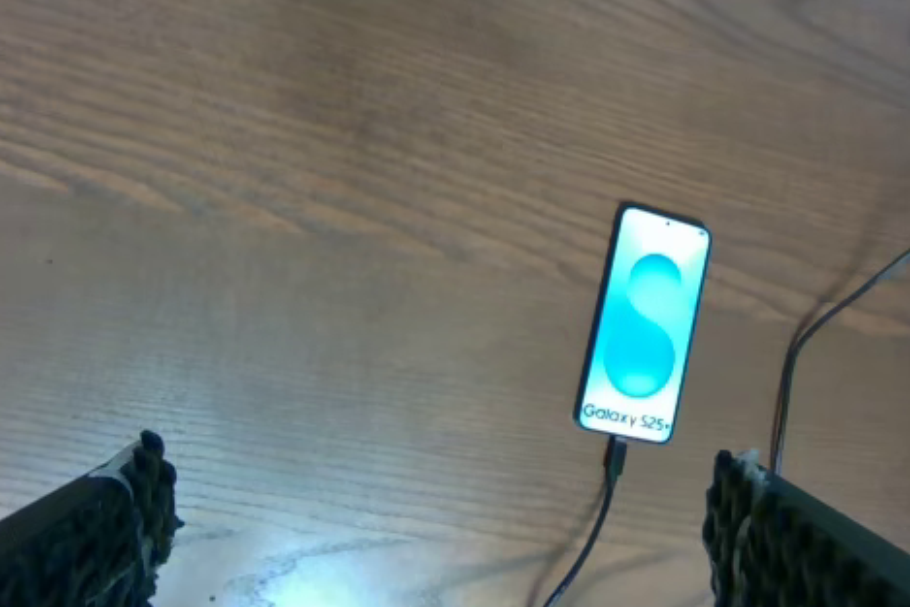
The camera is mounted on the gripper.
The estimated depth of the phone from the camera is four hundred thirty-eight millimetres.
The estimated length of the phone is one hundred fifty-eight millimetres.
